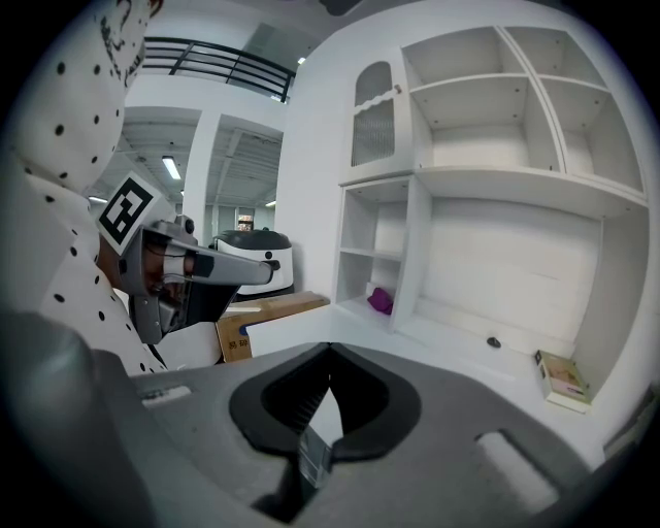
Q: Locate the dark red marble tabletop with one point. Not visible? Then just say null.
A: null
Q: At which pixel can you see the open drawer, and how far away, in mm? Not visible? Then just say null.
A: null
Q: What's the distance to the point at (203, 166) from the camera position? Use a full sentence.
A: Along the camera's viewing axis, the point at (203, 166) is 1107 mm out.
Q: What's the distance to the point at (229, 158) from the camera position? Use a full sentence.
A: Measured from the camera, the point at (229, 158) is 2171 mm away.
Q: Find the tabletop. Give the pixel, then the depth in mm. Not visible? Then just say null.
A: (414, 350), 380 mm
